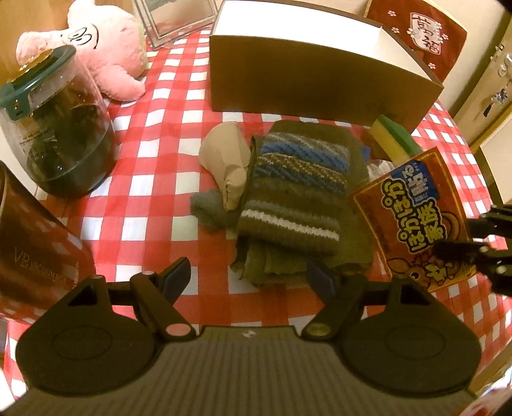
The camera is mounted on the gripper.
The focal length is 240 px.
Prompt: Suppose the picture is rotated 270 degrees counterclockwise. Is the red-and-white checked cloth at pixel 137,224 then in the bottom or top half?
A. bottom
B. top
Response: B.

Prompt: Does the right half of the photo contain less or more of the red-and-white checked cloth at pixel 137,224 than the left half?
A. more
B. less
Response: B.

